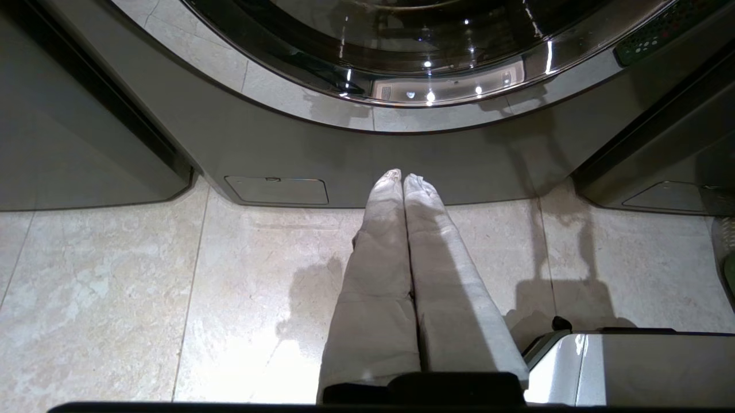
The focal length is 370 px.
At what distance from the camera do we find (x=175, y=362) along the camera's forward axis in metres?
0.634

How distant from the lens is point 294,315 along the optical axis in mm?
669

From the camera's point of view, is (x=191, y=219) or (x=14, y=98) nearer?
(x=14, y=98)

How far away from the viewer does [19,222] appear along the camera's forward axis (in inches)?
27.89

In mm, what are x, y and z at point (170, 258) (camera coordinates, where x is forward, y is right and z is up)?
(695, -373, -90)

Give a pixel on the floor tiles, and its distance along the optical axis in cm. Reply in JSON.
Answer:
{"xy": [115, 287], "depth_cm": 67.4}

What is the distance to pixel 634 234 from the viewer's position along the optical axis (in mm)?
745

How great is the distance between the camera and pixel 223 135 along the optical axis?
48.9 centimetres

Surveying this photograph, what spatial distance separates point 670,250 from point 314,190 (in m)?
0.706

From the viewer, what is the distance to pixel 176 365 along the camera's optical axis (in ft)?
2.077

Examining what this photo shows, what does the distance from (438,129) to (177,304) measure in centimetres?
54.5

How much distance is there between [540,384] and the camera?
1.376 ft

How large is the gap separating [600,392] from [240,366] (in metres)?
0.530

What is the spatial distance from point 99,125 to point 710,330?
1.057 meters

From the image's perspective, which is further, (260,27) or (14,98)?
(14,98)

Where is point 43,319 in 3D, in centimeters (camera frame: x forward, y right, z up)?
(65.5, -57.9, -19.2)

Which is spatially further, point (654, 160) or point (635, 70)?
point (654, 160)

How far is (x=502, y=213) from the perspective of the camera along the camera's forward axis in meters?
0.756
